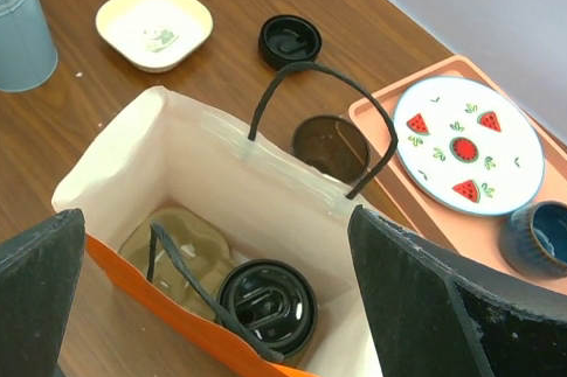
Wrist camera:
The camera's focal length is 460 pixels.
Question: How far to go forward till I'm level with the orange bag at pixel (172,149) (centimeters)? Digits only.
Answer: 18.2

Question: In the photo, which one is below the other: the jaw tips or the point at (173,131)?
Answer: the jaw tips

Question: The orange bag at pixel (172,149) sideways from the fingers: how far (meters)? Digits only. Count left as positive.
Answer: 0.040

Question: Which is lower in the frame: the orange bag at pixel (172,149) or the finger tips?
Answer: the finger tips

